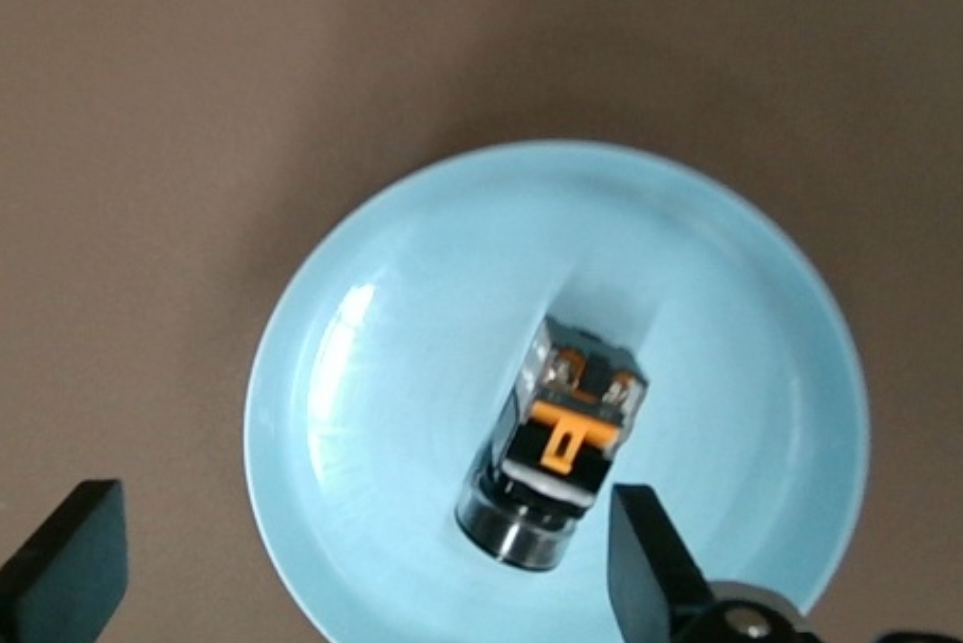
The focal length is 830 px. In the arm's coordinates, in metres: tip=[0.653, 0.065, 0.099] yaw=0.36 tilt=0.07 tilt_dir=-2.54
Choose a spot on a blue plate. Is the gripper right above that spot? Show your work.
Blue plate: at (401, 327)
Going straight down, the gripper lands at: (409, 385)
Error right in the image ~ -0.002 m
Error up in the image ~ 0.019 m
Image right, in the arm's axes = (cos(yaw), sin(yaw)) = (cos(0.36), sin(0.36)) = (0.936, 0.352)
Image up, in the arm's axes = (-sin(yaw), cos(yaw)) = (-0.352, 0.936)
Move = error right * image right + error up * image up = -0.002 * (0.936, 0.352) + 0.019 * (-0.352, 0.936) = (-0.009, 0.017) m
Goal = tip + move = (0.653, 0.065) + (-0.009, 0.017) = (0.644, 0.082) m
Length of the move = sqrt((-0.009)**2 + 0.017**2) = 0.019 m
Lined up (within 0.02 m)? 0.019 < 0.02, so yes
